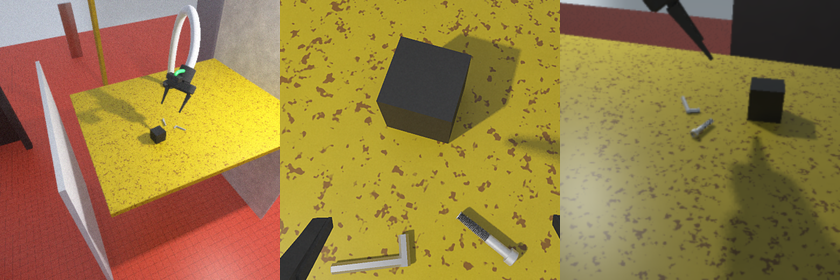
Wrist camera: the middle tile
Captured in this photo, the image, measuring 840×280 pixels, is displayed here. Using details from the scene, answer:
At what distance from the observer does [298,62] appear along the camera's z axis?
30.1 centimetres

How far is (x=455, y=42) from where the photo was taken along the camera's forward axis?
11.88 inches

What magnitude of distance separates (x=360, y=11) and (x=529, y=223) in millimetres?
250

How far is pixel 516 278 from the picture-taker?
0.791ft

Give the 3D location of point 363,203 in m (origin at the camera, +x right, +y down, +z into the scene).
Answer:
(-0.046, 0.052, 0.263)

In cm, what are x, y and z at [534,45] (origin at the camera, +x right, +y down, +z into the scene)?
(11.0, -9.1, 29.8)

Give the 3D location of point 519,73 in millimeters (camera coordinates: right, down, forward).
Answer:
(93, -62, 291)

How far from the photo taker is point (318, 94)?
292 millimetres

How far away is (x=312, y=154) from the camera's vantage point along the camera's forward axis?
10.87 inches

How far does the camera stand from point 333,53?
303 millimetres

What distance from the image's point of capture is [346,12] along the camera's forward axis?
0.315 metres

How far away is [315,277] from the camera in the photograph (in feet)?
0.815

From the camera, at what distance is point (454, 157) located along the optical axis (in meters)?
0.270
